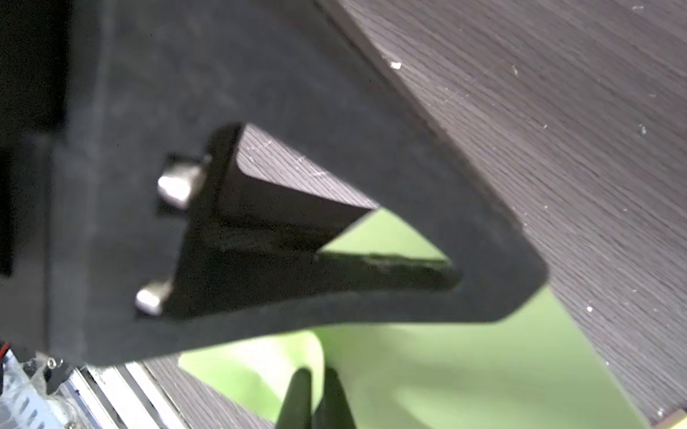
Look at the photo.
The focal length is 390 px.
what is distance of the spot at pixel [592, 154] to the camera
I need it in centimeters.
19.2 cm
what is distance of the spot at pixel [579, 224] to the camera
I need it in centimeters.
19.7 cm
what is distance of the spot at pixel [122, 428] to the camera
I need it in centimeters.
29.1 cm
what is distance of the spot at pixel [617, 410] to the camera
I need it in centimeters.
8.6 cm
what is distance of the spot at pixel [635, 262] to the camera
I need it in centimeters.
19.3 cm
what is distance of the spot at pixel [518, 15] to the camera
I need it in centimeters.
19.3 cm
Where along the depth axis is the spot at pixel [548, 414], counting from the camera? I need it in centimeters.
9.1 cm
